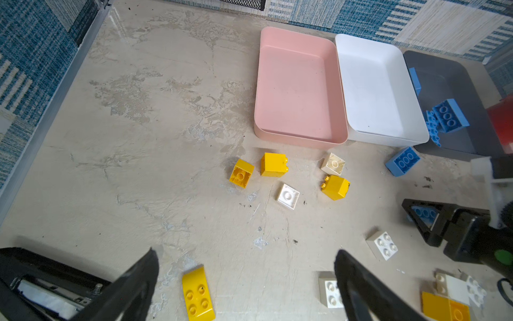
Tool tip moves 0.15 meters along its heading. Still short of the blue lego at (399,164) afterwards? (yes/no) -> yes
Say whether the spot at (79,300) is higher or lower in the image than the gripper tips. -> lower
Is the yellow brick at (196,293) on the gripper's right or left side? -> left
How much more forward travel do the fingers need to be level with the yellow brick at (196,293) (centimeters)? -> 7.8 centimeters
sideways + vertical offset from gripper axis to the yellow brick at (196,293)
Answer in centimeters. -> 6.5 centimeters left / 17.7 centimeters down
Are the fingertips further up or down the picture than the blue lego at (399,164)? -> down
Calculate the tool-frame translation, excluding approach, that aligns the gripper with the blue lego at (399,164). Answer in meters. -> 0.321 meters right / 0.095 meters down
